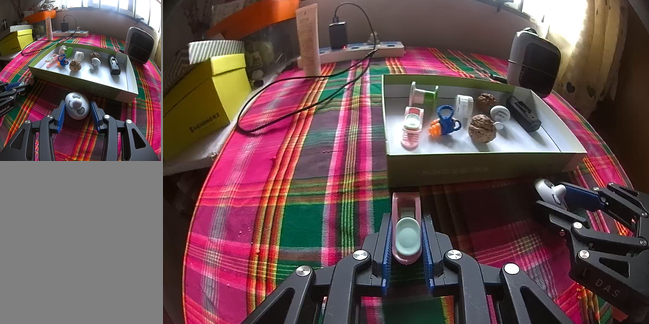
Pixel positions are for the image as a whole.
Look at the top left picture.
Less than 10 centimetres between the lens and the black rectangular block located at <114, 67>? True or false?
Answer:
false
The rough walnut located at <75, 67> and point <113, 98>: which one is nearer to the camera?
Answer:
point <113, 98>
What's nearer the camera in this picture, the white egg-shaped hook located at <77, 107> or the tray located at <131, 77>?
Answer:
the white egg-shaped hook
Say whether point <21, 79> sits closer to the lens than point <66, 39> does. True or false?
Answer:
true
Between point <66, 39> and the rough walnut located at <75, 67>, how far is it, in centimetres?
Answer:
about 29.2 centimetres
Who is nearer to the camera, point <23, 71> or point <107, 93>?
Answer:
point <107, 93>
